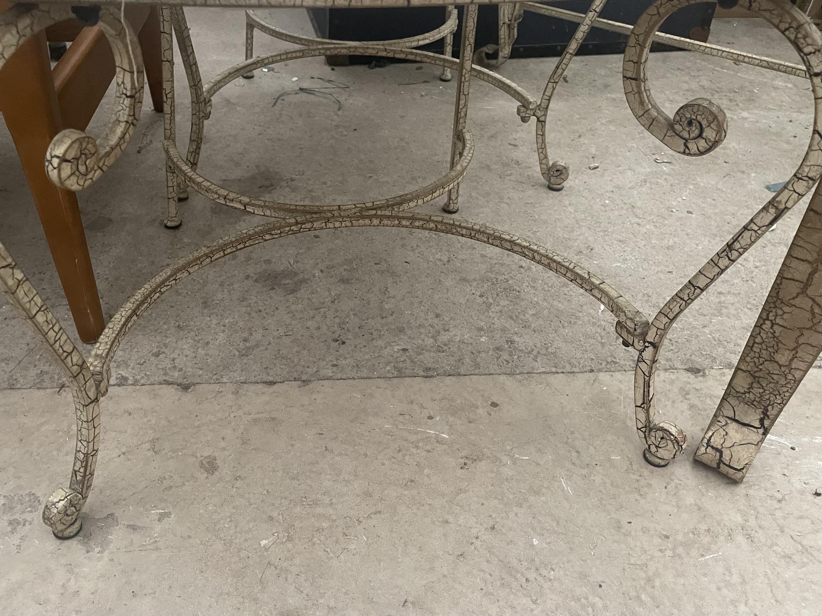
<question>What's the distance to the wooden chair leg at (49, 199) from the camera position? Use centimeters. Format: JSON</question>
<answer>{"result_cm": 100.5}</answer>
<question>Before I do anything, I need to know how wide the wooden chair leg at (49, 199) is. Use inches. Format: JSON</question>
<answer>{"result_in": 1.8}</answer>
